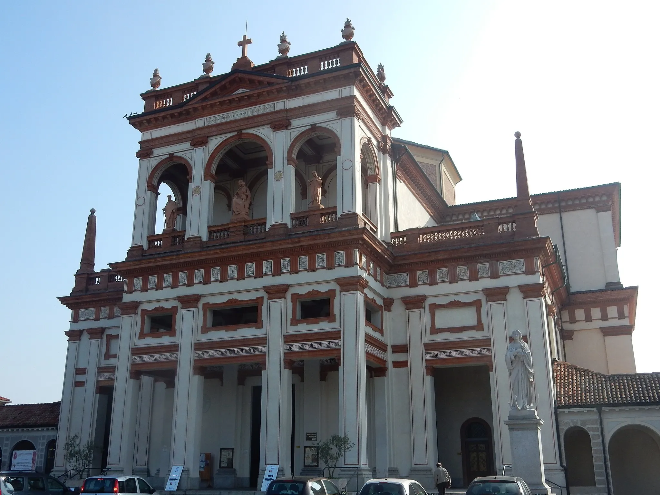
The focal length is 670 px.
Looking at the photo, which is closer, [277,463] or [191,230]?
[277,463]

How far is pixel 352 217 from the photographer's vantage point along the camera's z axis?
2523 cm

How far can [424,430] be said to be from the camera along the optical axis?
25375 mm

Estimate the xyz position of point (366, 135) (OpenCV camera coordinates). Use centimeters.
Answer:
(151, -466, 2788)

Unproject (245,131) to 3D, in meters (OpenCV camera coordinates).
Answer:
(-3.62, -4.97, 28.50)

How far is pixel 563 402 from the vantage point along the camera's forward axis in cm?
2502

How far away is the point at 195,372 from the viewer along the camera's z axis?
26.0 meters

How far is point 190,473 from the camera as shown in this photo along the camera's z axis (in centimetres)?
2475

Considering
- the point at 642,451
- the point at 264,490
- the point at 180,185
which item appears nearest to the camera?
the point at 264,490

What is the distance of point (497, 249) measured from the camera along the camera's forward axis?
26.0 m

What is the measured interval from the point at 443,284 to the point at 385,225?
11.8 ft

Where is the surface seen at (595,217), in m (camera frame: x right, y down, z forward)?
(14.85, -1.69, 37.38)

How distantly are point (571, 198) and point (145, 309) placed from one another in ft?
79.4

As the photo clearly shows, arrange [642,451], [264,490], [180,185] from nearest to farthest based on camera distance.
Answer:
[264,490] < [642,451] < [180,185]

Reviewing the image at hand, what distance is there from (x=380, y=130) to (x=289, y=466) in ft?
48.5

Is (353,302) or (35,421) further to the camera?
(35,421)

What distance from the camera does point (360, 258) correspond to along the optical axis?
82.5 feet

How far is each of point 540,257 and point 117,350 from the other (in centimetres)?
1853

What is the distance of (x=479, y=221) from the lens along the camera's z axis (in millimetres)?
26828

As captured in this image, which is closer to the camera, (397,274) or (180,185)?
(397,274)

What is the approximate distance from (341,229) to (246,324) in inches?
207

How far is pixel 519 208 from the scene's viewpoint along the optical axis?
2662 centimetres

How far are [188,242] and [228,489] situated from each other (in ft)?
32.5
